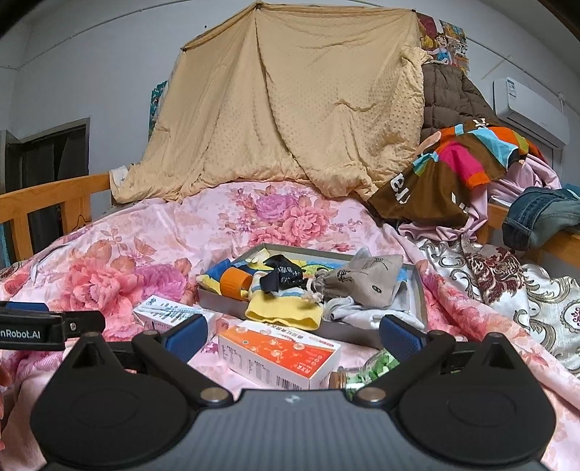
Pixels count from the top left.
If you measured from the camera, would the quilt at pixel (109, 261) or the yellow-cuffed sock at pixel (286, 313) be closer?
The yellow-cuffed sock
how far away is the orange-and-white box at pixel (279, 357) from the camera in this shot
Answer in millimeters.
269 mm
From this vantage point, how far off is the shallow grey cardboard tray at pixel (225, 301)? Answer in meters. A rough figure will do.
0.39 m
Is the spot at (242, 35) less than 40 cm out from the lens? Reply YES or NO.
NO
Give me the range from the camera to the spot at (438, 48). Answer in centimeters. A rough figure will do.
106 cm
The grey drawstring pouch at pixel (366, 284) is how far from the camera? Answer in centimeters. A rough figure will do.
34 cm
